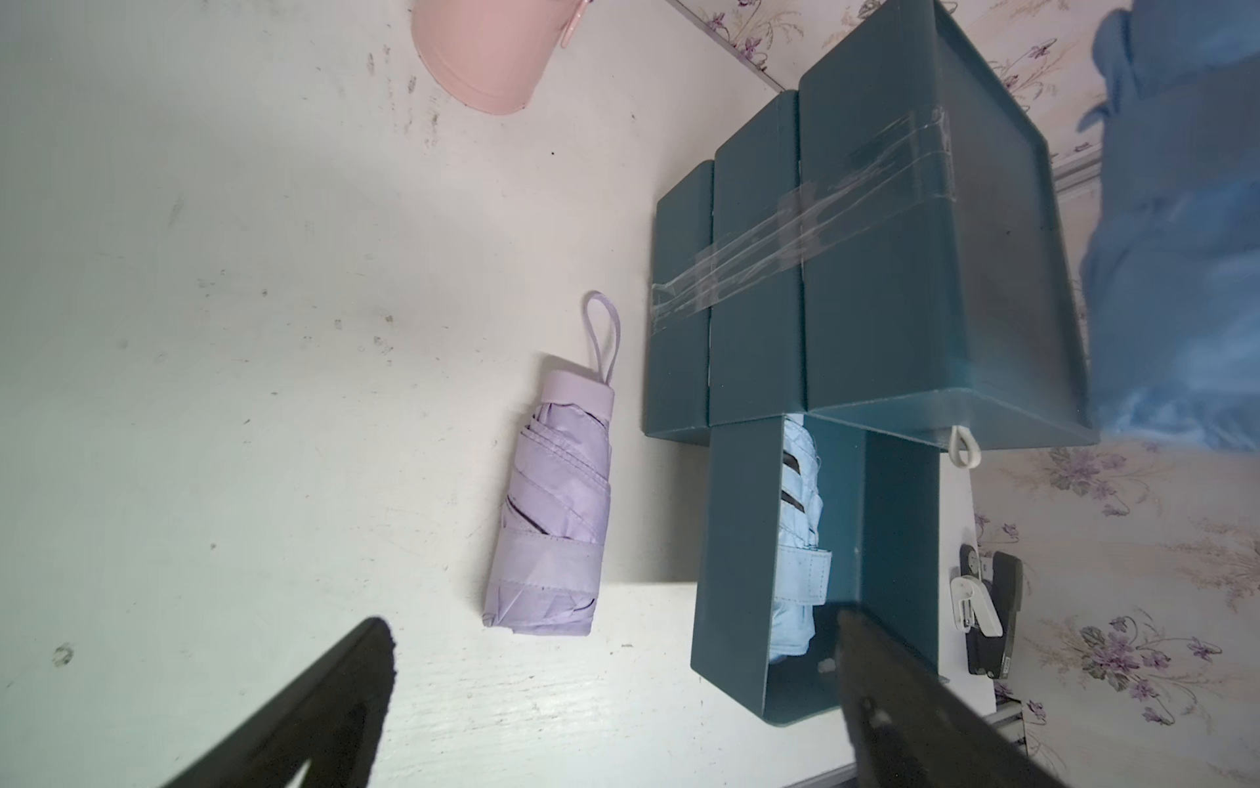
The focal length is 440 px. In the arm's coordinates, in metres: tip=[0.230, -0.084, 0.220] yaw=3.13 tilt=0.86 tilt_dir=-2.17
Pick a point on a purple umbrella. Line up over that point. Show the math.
Purple umbrella: at (552, 499)
Where the gripper would land: (432, 545)
Error right in the picture ≈ 0.063 m
Error up in the picture ≈ 0.026 m
Picture right, in the arm's axes = (cos(yaw), sin(yaw)) = (cos(3.13), sin(3.13)) = (-1.000, 0.012)
Picture up, in the arm's axes = (-sin(yaw), cos(yaw)) = (-0.012, -1.000)
Move = error right × picture right + error up × picture up = 0.063 × (-1.000, 0.012) + 0.026 × (-0.012, -1.000) = (-0.063, -0.025) m
Target = tip + move = (0.230, -0.084) + (-0.063, -0.025) = (0.167, -0.109) m
Length of the move = √((-0.063)² + (-0.025)²) = 0.068 m
Lined up already (within 0.02 m)? 0.068 ≥ 0.02, so no
